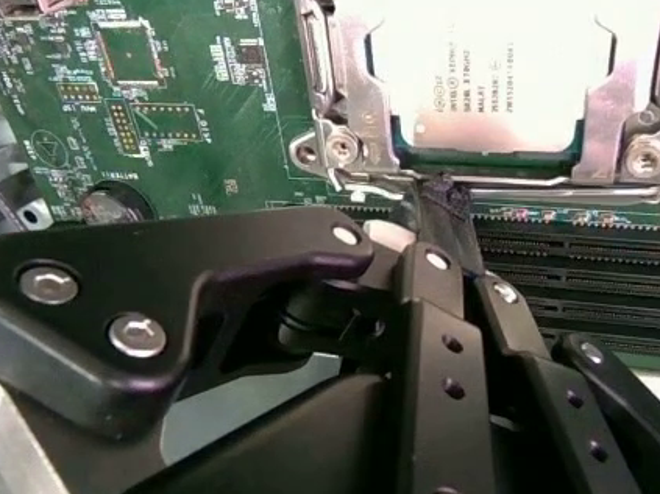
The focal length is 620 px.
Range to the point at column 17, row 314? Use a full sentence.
From where the picture was taken, the point at column 17, row 314 is about 7.0 centimetres away.
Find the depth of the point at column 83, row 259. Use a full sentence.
The point at column 83, row 259 has a depth from the camera of 8.2 centimetres.
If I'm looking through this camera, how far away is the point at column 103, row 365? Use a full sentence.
Judging by eye, the point at column 103, row 365 is 6.9 centimetres from the camera.
